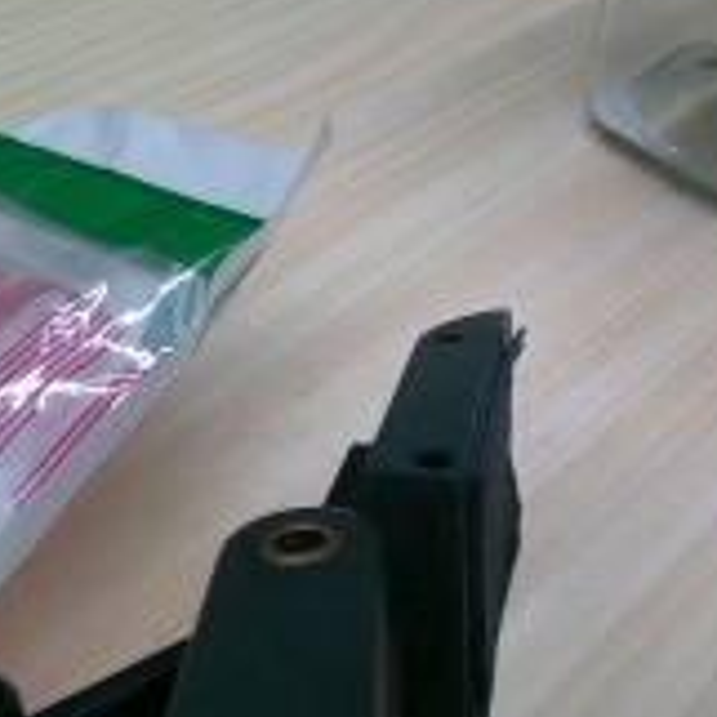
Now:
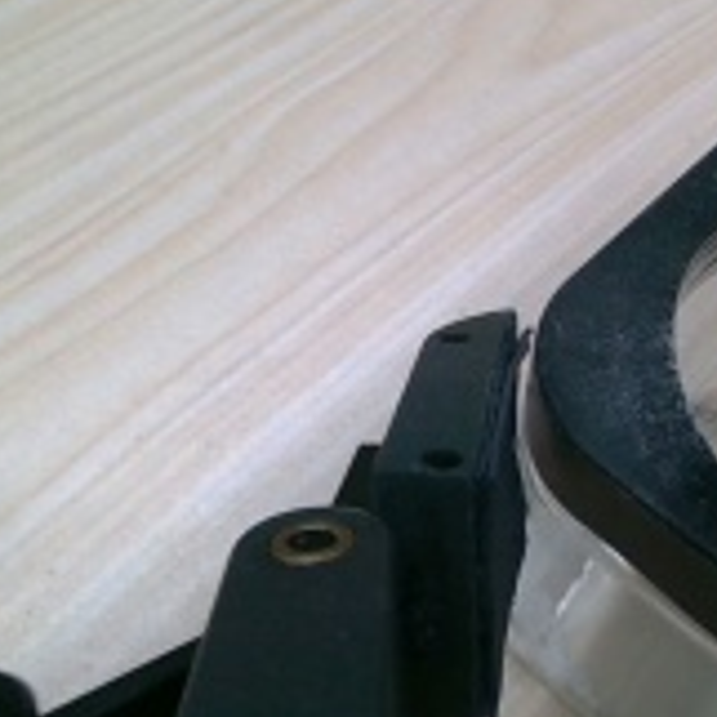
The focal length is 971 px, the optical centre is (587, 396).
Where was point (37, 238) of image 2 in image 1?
[233, 69]
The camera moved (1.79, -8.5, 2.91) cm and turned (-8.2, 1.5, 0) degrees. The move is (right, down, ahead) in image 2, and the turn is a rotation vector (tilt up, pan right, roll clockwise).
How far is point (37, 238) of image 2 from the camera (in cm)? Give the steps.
In image 1: (233, 69)
Lens distortion: small
With the camera's turn undone = (233, 69) rotated by (8.2, -1.5, 0) degrees = (181, -99)
Disparity in y = -99 - 238 = -337 px
Pixels from centre = -99 - 396 = -495 px
Depth = (focal length · move down - pixels from centre · move ahead) / disparity = (971 · (-8.5) - (-495) · 2.91) / (-337) = (-8253.5 - (-1440.45)) / (-337) = -6813.05 / (-337) = 20.2 cm
